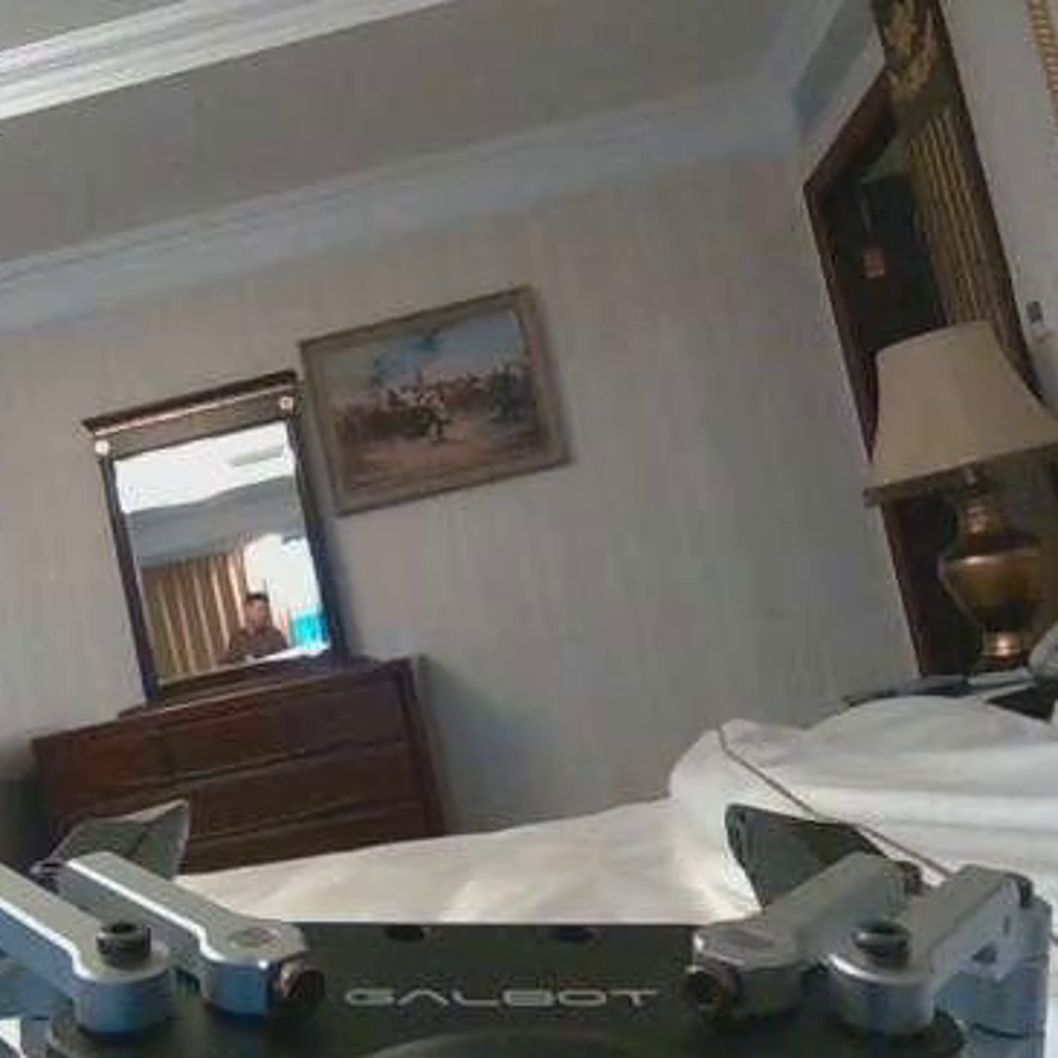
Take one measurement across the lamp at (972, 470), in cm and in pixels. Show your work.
Actual size: about 55.4 cm
Edge pixels: (891, 345), (1039, 574)
Apparent size = sqrt((1039 - 891)^2 + (574 - 345)^2) = 273 px
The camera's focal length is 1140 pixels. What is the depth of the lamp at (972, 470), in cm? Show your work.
Depth = focal length * actual size / apparent size = 1140 * 55.4 / 273 = 231.3 cm
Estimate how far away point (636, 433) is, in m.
3.666
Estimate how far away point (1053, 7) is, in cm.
208.2
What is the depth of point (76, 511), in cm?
381.3
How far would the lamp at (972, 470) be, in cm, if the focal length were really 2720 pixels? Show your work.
Depth = focal length * actual size / apparent size = 2720 * 55.4 / 273 = 552.0 cm
